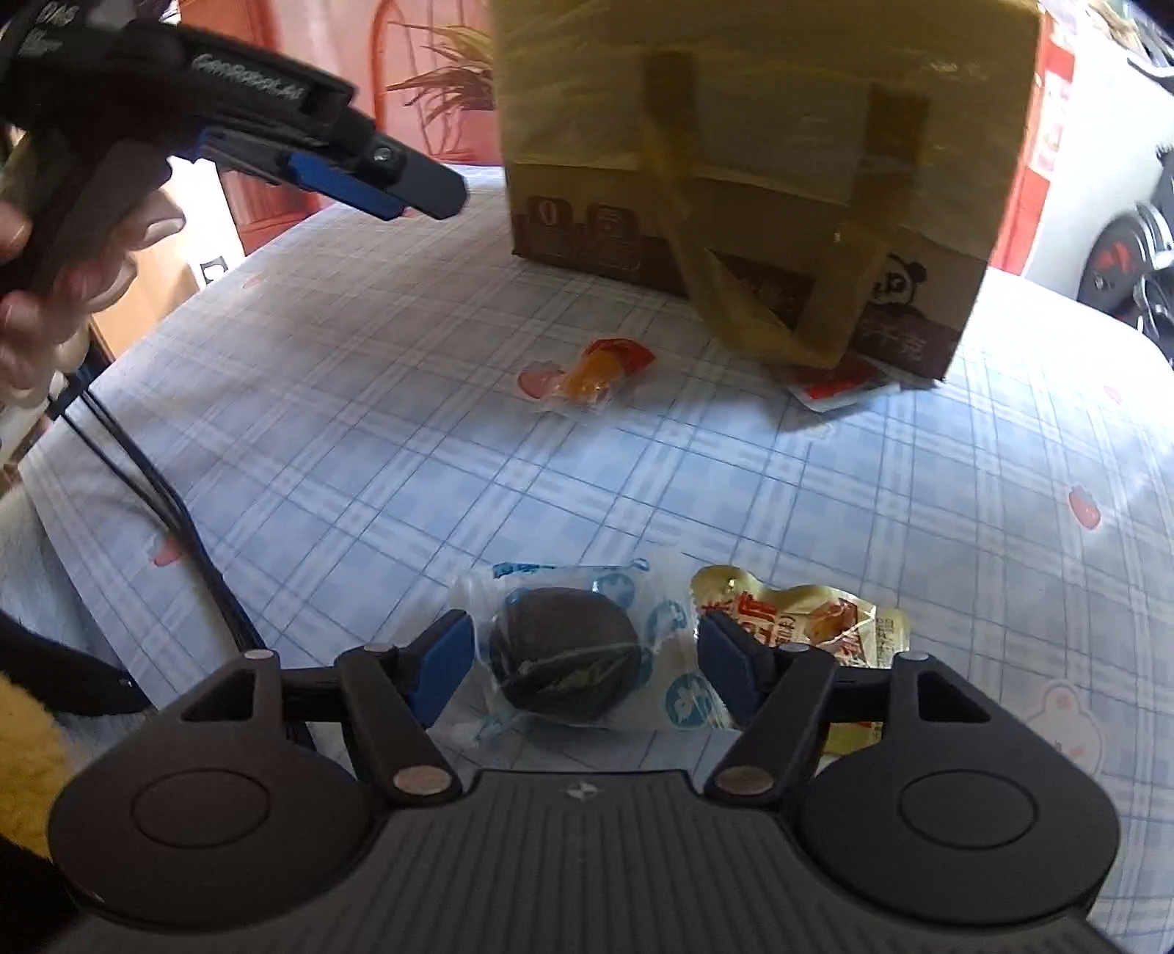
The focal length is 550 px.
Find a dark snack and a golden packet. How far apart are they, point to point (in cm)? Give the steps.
Dark snack: pixel (564, 650), depth ≈ 12.8 cm
Golden packet: pixel (850, 627), depth ≈ 16.6 cm
Gap in the image plane ≈ 9.5 cm
Depth gap = 16.6 − 12.8 = 3.8 cm
Straight-line distance = √(gap in the image plane² + depth gap²) = √(9.5² + 3.8²) = 10.2 cm
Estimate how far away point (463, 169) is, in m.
0.55
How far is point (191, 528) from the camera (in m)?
0.21
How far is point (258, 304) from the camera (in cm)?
36.6
